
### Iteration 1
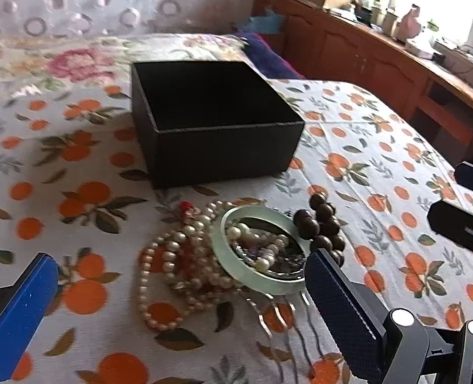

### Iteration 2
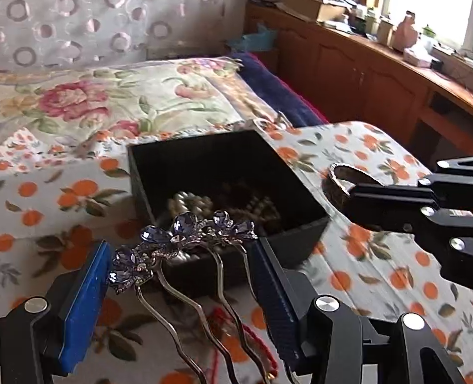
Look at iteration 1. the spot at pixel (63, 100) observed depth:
0.301 m.
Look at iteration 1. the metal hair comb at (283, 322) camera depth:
0.184 m.
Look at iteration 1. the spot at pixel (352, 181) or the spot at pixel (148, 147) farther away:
The spot at pixel (352, 181).
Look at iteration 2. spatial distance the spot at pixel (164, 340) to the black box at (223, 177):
0.165 m.
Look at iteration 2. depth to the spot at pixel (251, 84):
1.270 m.
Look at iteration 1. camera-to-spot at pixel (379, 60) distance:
1.326 m.
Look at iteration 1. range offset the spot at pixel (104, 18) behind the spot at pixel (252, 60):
0.408 m.
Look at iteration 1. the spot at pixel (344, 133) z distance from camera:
0.375 m.
